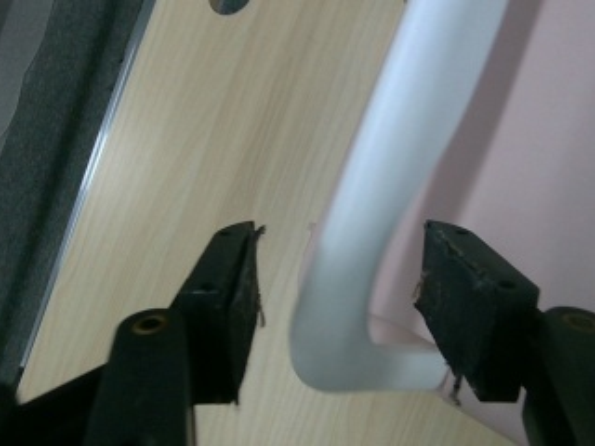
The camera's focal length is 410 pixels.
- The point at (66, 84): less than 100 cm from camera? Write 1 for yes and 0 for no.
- 0
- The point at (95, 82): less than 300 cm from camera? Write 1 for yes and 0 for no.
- 1
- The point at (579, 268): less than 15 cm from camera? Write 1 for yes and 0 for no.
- 0
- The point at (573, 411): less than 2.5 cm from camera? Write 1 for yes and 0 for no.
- 0
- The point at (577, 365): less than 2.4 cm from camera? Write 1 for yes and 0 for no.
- 0
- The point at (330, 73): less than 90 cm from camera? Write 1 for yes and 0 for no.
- 1
